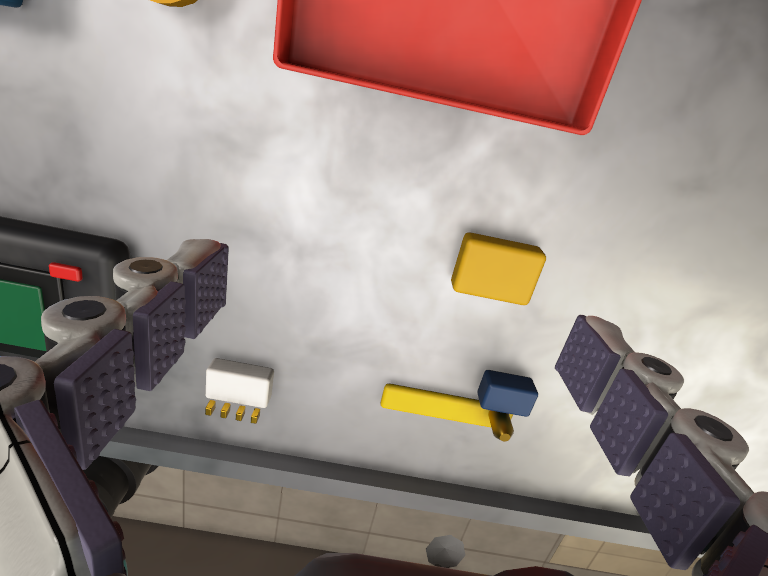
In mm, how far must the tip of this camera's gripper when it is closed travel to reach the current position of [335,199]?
167

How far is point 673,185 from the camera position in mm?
286

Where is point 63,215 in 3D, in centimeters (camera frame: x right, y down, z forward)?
(-22.5, -5.1, 30.9)

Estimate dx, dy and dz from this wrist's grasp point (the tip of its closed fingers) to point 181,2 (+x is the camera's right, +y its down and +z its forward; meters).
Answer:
(-0.117, -0.164, 0.094)

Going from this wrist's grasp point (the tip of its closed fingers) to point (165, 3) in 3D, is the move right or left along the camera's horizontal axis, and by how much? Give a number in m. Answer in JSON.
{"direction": "left", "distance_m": 0.124}

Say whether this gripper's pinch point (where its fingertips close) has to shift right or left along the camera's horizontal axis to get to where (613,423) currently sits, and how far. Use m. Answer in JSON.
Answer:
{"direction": "right", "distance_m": 0.057}

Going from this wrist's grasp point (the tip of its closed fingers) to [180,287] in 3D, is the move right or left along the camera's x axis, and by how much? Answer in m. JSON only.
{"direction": "left", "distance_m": 0.057}

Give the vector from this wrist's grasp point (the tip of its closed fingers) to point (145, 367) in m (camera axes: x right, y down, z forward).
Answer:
(-0.062, 0.012, -0.045)

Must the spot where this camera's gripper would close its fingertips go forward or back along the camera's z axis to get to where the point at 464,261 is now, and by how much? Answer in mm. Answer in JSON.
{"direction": "forward", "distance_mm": 143}

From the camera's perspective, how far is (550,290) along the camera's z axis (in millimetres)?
321

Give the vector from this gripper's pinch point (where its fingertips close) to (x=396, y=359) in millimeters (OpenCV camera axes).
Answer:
(4, 50, 203)

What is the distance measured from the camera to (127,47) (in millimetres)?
262

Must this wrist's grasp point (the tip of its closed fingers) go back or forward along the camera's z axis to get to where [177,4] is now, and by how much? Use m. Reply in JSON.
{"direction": "forward", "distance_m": 0.095}

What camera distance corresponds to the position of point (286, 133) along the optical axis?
28.0 centimetres

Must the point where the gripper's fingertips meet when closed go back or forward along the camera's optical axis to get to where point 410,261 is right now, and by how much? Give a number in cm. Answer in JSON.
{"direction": "forward", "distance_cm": 16.6}

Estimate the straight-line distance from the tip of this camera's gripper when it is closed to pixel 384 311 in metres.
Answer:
0.185

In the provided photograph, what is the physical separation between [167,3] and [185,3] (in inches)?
0.41

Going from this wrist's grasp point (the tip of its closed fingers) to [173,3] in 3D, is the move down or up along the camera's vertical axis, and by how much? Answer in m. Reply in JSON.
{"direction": "up", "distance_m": 0.162}
